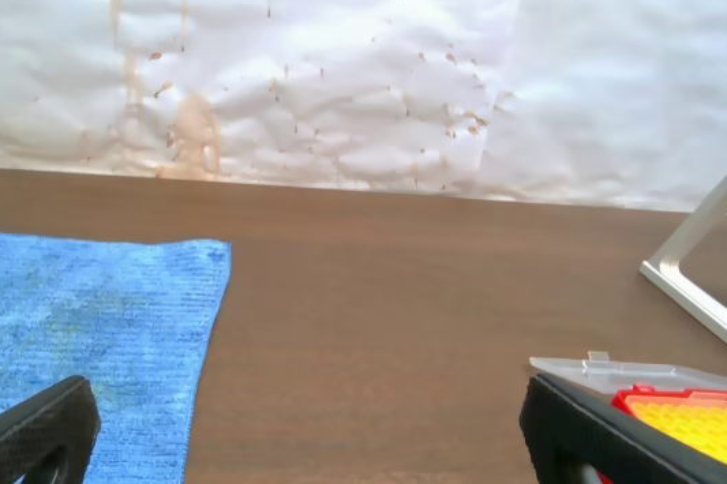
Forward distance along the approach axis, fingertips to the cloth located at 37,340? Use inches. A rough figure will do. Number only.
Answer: 7
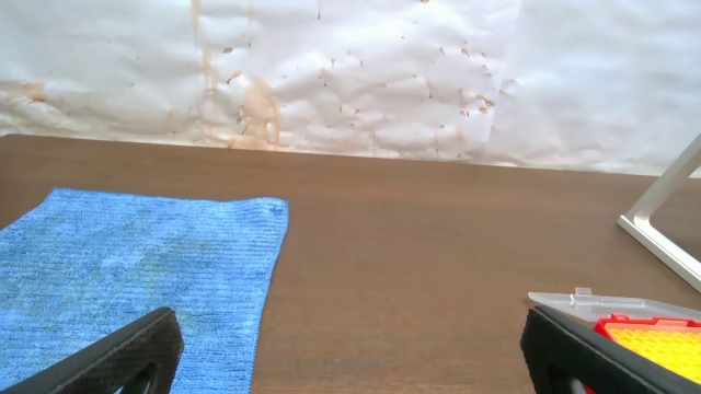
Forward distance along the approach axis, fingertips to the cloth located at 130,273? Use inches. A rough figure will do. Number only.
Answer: 7
